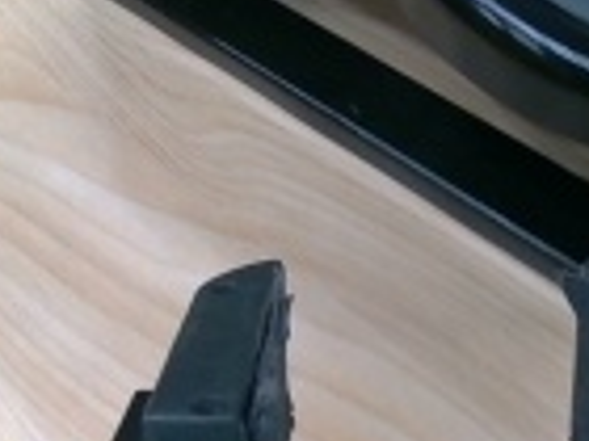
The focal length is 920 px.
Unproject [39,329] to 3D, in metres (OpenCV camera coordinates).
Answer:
(-0.077, 0.034, 0.284)

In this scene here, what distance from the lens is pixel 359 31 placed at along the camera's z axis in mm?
330

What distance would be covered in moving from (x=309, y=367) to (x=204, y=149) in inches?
3.53

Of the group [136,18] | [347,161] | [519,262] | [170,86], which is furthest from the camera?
[136,18]

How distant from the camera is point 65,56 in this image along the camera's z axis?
1.136 ft

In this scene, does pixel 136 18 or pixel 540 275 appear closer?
pixel 540 275

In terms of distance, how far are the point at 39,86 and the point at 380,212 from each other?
13.7 cm

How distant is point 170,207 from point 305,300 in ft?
0.189

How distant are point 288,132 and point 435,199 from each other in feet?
0.191

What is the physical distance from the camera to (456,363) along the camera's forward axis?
0.258 meters

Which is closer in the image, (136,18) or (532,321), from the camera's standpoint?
(532,321)

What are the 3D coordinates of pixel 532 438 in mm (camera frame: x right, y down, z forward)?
(65, 60, 243)

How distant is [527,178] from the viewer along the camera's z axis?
27.4cm

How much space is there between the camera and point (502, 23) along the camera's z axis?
183 mm

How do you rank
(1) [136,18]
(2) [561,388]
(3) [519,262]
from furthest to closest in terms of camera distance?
(1) [136,18], (3) [519,262], (2) [561,388]

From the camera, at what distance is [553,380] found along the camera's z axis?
250mm

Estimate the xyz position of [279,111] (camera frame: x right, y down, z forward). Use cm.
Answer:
(-0.4, -3.7, 31.7)

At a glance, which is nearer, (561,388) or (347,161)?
(561,388)

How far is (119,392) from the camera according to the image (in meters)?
0.268

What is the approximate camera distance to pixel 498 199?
0.273 m

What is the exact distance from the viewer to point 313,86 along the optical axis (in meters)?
0.306

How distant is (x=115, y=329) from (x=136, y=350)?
0.41 inches
